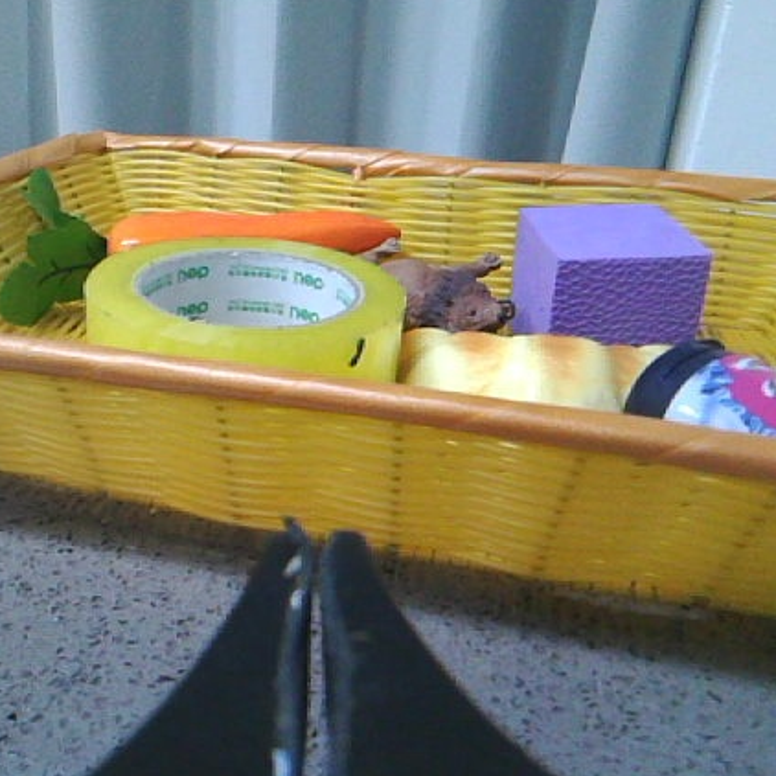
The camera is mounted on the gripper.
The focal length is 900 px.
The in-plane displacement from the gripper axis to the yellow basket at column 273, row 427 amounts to 0.009 meters to the left and 0.025 meters down.
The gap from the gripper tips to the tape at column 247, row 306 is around 0.249 meters.
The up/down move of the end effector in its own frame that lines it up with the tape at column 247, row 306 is 0.039 meters down.
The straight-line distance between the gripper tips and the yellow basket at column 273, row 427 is 0.106 meters.
